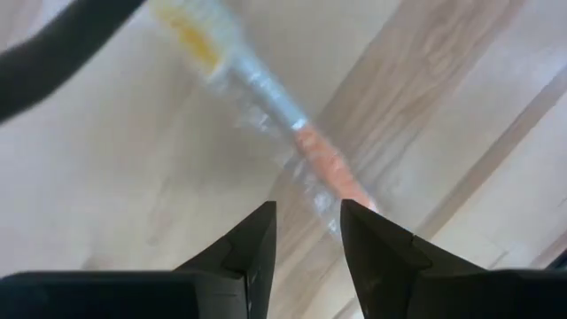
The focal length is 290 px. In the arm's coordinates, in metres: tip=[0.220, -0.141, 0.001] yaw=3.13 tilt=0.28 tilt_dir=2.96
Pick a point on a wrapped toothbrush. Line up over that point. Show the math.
Wrapped toothbrush: at (292, 141)
Where the gripper would land: (298, 192)
Gap right in the image ≈ -0.002 m
Gap up in the image ≈ 0.024 m
Image right, in the arm's axes = (cos(yaw), sin(yaw)) = (cos(3.13), sin(3.13)) = (-1.000, 0.012)
Image up, in the arm's axes = (-sin(yaw), cos(yaw)) = (-0.012, -1.000)
Move = gap right × image right + gap up × image up = -0.002 × (-1.000, 0.012) + 0.024 × (-0.012, -1.000) = (0.002, -0.024) m
Goal = tip + move = (0.220, -0.141) + (0.002, -0.024) = (0.222, -0.165) m
Distance to move = √(0.002² + (-0.024)²) = 0.024 m
Lined up already (within 0.02 m)? 0.024 ≥ 0.02, so no
